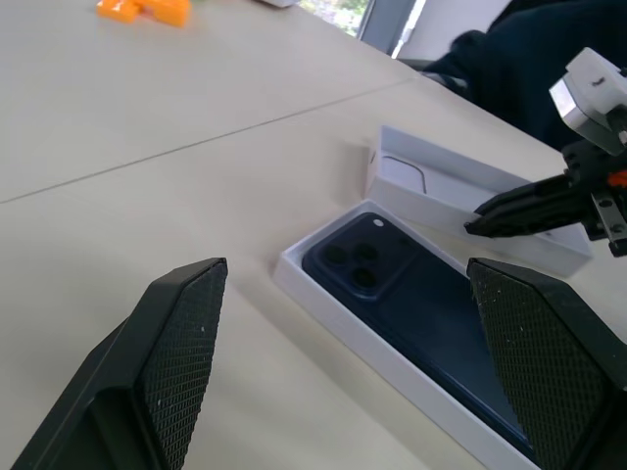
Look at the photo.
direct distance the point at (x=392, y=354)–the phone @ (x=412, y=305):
34 millimeters
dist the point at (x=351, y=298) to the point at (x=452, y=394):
60 millimeters
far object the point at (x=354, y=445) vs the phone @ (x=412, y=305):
the phone @ (x=412, y=305)
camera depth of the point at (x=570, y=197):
229 millimeters
